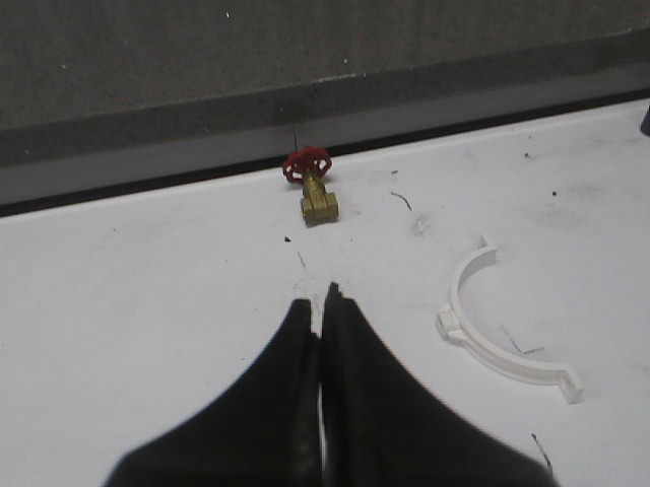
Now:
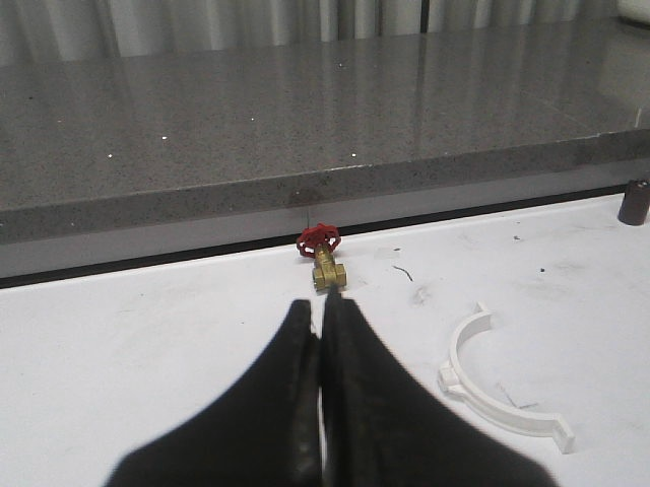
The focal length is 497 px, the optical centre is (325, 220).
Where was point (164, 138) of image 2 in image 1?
[125, 42]
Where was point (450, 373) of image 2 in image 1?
[450, 317]
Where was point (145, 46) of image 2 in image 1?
out of view
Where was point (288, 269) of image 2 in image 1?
[274, 198]
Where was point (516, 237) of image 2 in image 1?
[527, 155]
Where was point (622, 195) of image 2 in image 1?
[647, 101]
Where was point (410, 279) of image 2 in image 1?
[409, 207]
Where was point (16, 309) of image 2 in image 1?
out of view
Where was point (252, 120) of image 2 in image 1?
[227, 16]
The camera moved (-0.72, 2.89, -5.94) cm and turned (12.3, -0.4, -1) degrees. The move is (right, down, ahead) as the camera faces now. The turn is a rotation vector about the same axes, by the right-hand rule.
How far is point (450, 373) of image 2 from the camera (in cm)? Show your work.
In image 1: (450, 317)
Lens distortion: small
With the camera's turn undone = (450, 317) rotated by (-12.3, 0.4, 1) degrees = (460, 437)
Shift in y = 437 - 373 = 64 px
Pixels from centre = 437 - 220 = 217 px
Depth = (focal length * move down - pixels from centre * move ahead) / shift = (497 * 2.89 - 217 * (-5.94)) / 64 = (1436.33 - (-1288.98)) / 64 = 2725.31 / 64 = 42.6 cm
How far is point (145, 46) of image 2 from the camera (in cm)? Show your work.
In image 1: out of view, so can't triangulate
Estimated depth ~ 107.9 cm
